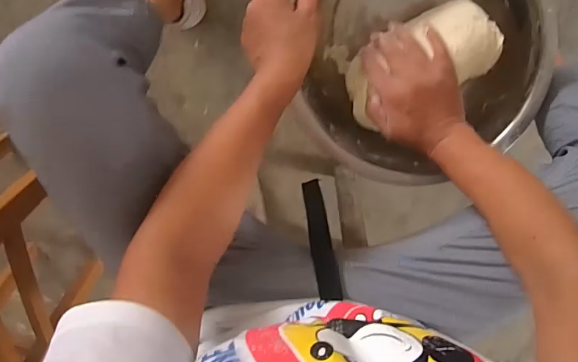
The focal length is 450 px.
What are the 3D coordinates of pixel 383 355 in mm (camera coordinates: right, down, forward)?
(58, 109, 261)

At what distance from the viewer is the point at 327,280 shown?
445 millimetres

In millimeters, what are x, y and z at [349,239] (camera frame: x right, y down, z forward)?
(93, 90, 683)

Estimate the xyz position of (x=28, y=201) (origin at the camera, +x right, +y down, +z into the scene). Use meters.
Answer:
(-0.374, 0.036, 0.571)

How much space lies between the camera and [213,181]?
0.365 meters

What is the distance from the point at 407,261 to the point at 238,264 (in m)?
0.178

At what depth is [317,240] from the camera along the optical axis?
489 mm

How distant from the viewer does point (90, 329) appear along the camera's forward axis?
9.30 inches

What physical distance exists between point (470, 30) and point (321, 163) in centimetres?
44.8

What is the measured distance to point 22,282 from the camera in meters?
0.579

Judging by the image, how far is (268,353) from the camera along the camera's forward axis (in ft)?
0.794

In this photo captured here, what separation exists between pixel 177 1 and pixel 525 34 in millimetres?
490

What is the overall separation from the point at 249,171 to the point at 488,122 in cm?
33.3

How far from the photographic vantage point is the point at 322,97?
55.3 cm

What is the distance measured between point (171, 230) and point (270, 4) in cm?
23.9

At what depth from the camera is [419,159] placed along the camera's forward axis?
0.534 m

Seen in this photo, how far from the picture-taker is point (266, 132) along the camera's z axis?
0.404 metres
